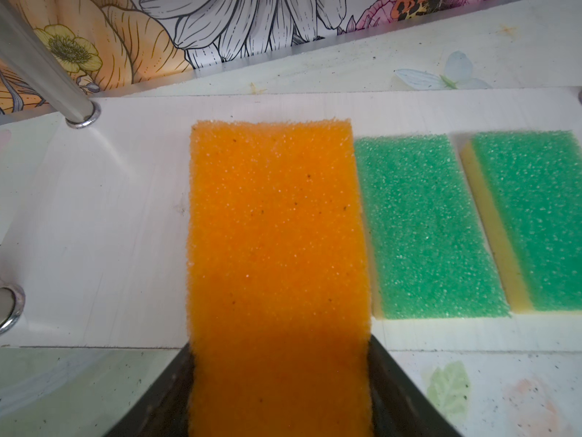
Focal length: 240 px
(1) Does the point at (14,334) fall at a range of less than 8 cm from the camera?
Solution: no
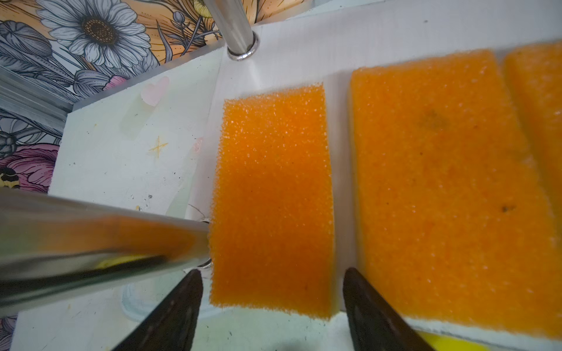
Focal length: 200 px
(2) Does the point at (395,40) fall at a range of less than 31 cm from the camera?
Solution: yes
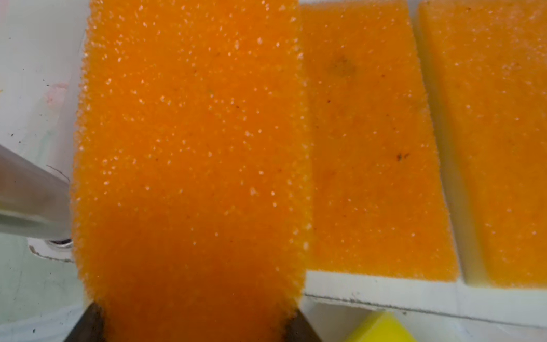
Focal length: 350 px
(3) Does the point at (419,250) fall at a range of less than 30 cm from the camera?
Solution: yes
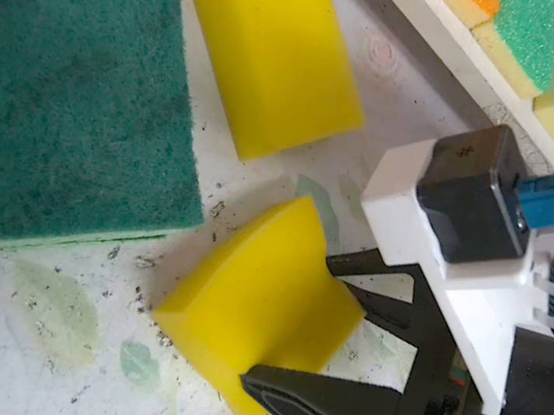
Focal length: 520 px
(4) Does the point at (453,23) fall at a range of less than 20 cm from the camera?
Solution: no
